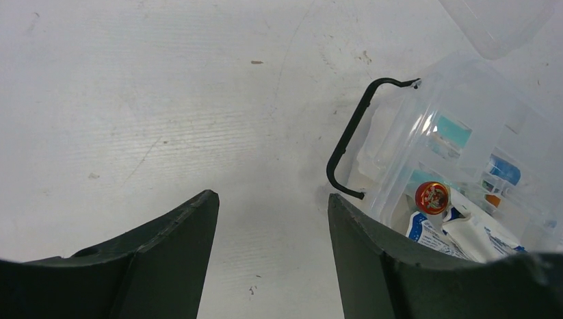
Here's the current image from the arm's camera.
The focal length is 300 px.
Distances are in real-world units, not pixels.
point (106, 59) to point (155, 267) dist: 0.271 m.
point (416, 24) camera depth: 0.355 m.
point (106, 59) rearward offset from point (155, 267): 0.201 m.
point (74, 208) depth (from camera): 0.271 m.
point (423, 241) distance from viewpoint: 0.219 m.
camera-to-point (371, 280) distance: 0.077 m.
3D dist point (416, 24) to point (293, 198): 0.255 m.
